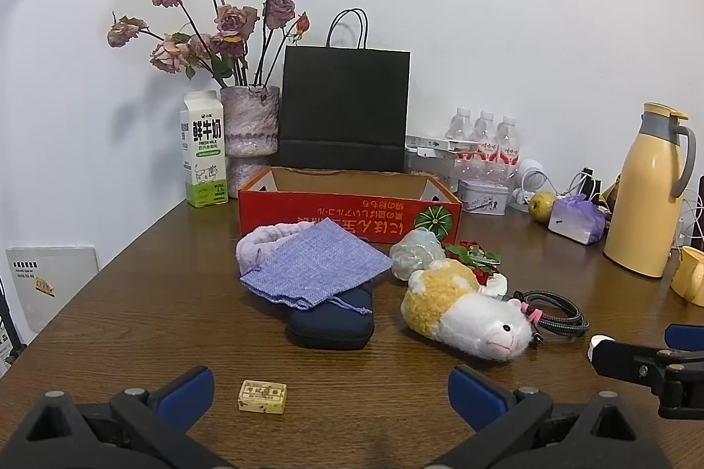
Please identify which of the yellow-and-white plush hamster @ x=466, y=315 and the lilac woven pouch @ x=316, y=263 is nearest the camera. yellow-and-white plush hamster
Need to know the nearer one: the pale purple headband @ x=259, y=246 or the small yellow block @ x=263, y=396. small yellow block
Depth to the dark navy case @ x=333, y=327, please. I need it in cm. Digits only. 29.6
